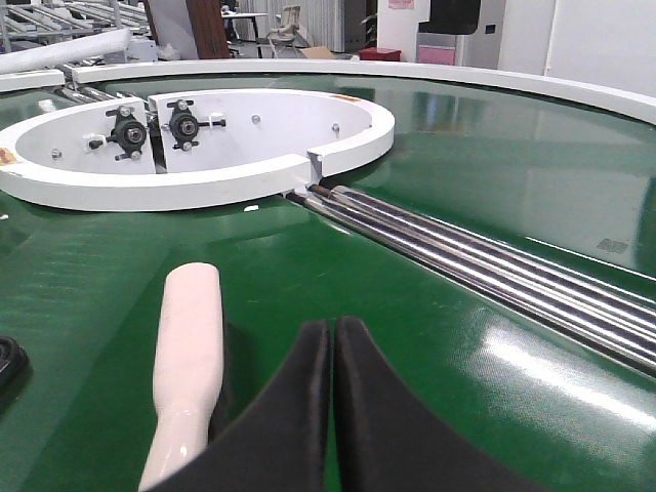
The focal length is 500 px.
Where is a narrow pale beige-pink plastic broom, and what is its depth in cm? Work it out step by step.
Position in the image: (190, 350)
Edges: (153, 375), (221, 383)
Span in pixels = √((221 - 153)² + (383 - 375)²) = 68 px
Real span ≈ 3.8 cm
Distance from the camera = focal length × real span / span in pixels = 500 × 3.8 / 68 = 27.9 cm
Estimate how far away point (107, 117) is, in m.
0.975
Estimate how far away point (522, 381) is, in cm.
33.7
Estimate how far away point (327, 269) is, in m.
0.480
